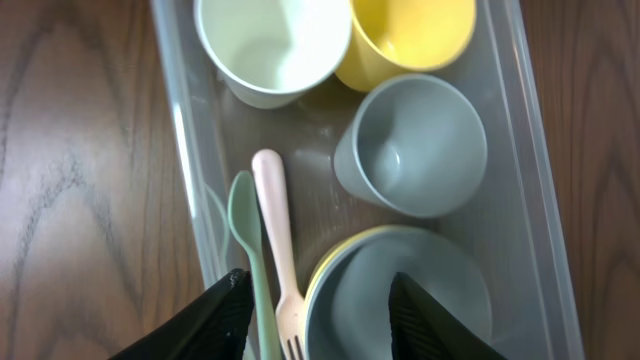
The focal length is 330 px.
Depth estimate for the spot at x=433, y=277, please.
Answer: Around 22.1 cm.
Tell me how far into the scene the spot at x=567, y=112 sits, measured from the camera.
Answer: Estimated at 30.4 cm.
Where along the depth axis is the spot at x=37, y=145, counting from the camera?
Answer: Its depth is about 21.2 cm.
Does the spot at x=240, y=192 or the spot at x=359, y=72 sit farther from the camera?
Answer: It's the spot at x=240, y=192.
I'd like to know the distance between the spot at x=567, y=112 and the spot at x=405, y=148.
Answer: That's roughly 19.0 cm.
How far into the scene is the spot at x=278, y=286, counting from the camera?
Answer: It's about 24.1 cm away.
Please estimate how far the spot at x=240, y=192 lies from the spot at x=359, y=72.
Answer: About 11.4 cm apart.
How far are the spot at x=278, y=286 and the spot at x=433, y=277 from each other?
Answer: It comes to 11.1 cm.
